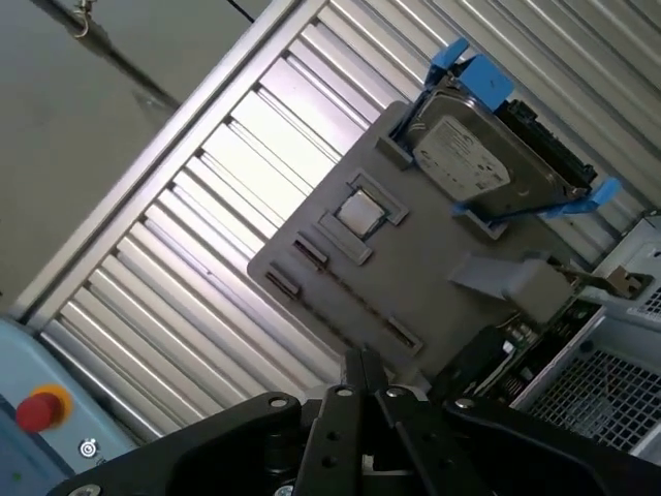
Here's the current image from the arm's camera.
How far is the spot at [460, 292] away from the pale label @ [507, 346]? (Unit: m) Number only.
0.074
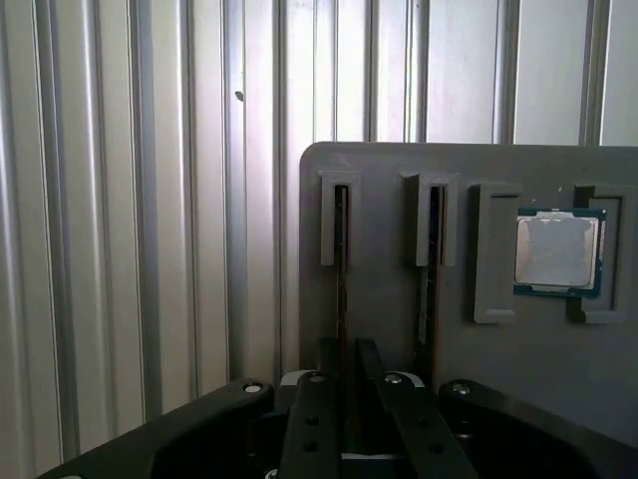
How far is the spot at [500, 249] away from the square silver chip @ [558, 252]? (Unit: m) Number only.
0.024
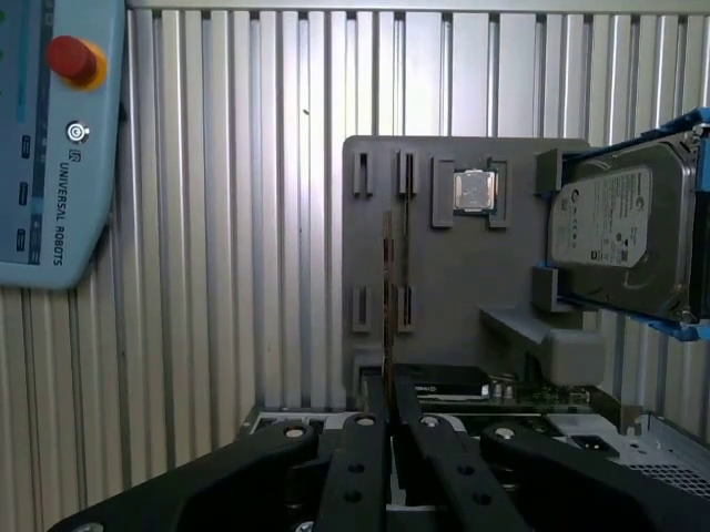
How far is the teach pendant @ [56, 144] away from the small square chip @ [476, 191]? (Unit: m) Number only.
0.325
